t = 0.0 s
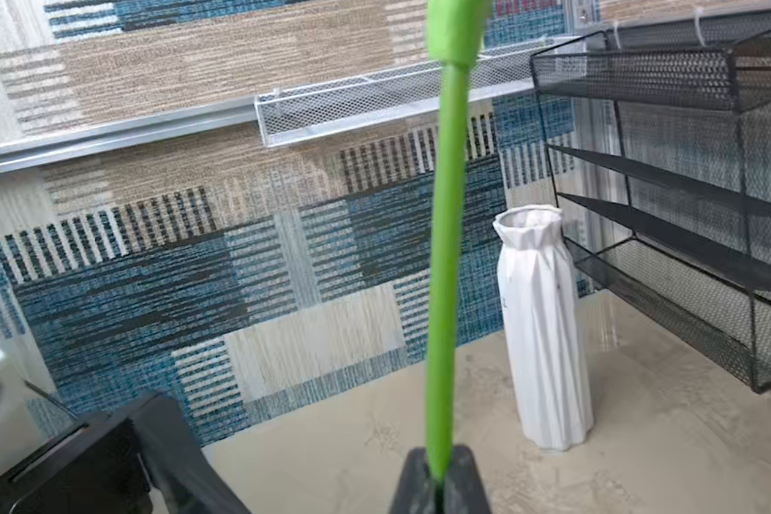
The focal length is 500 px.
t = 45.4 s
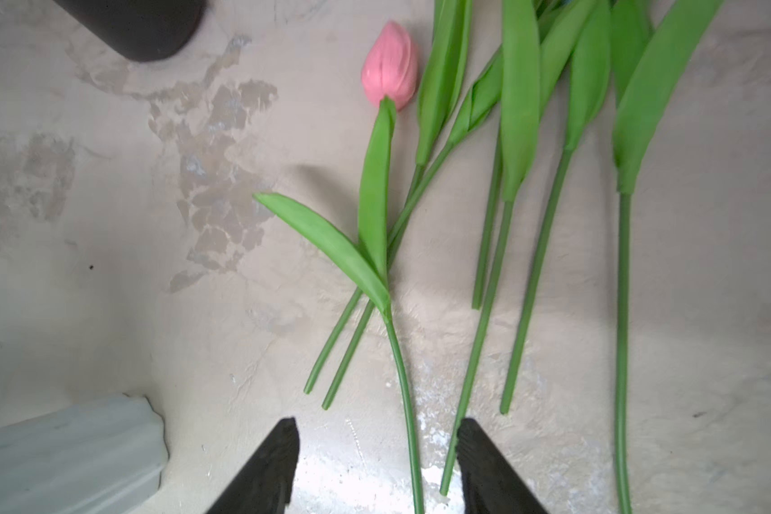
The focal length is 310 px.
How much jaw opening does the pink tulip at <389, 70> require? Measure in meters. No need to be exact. Approximately 0.03 meters.
